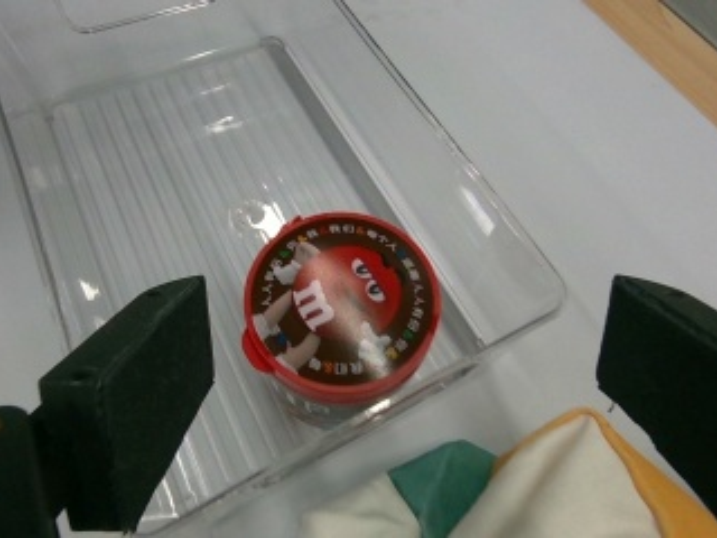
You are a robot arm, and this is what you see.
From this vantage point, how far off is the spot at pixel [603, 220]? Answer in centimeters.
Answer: 27.7
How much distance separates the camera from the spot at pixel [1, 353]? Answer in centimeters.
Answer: 21.8
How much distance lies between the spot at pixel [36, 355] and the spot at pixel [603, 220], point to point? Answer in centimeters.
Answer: 29.8
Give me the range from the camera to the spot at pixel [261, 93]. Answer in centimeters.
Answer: 30.1
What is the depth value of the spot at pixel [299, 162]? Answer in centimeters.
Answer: 27.9
